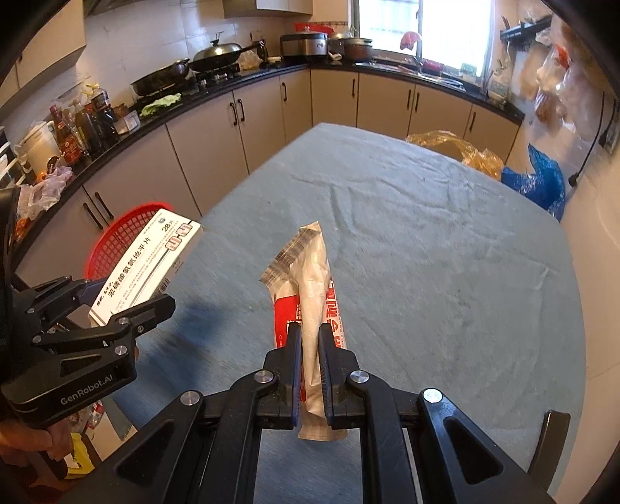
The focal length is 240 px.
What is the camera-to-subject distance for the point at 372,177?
387 mm

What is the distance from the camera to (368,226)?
1.040 ft

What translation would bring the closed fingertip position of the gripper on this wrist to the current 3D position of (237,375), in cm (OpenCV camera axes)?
(-6.7, 6.8, 7.8)

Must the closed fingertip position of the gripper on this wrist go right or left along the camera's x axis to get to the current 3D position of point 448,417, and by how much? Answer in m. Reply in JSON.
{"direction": "right", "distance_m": 0.041}

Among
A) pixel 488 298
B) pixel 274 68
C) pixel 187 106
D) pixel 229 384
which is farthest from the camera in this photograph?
pixel 274 68

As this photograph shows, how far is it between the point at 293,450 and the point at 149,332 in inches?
8.01

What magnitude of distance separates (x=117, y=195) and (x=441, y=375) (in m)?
0.992

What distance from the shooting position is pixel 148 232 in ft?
0.533

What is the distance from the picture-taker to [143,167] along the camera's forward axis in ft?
2.233

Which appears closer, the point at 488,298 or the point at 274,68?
the point at 488,298

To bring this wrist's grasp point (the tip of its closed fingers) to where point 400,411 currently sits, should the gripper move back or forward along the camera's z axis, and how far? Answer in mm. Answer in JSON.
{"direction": "back", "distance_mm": 68}

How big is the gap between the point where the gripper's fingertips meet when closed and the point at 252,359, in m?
0.116

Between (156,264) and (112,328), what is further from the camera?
(156,264)

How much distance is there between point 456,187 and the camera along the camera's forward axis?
37.8 cm

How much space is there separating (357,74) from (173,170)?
1.256 metres

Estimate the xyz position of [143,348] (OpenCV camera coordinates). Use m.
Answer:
(-0.187, 0.094, 0.218)

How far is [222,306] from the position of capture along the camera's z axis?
25.2 cm

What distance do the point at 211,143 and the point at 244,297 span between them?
0.976m

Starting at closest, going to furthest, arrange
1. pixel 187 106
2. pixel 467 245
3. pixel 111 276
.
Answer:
pixel 111 276 < pixel 467 245 < pixel 187 106

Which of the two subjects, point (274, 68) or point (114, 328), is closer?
point (114, 328)

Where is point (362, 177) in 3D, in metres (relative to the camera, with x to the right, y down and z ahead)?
(0.100, -0.157, 0.387)

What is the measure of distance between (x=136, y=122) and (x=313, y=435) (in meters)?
1.008

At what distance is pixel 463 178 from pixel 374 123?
1255 millimetres

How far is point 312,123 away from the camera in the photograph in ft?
5.239

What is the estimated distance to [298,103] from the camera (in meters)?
1.337

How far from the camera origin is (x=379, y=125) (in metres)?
1.358

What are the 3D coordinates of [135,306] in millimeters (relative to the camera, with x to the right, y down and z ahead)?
(-110, 25, 124)
